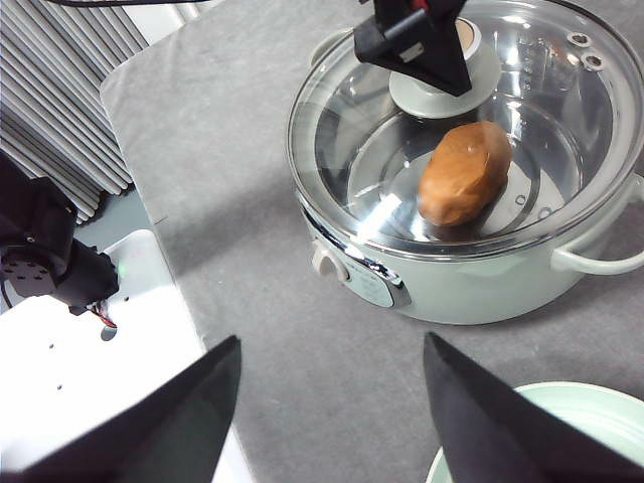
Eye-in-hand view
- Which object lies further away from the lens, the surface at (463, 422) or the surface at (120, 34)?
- That would be the surface at (120, 34).
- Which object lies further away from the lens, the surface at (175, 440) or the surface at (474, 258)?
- That would be the surface at (474, 258).
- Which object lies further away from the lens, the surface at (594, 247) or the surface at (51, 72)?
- That would be the surface at (51, 72).
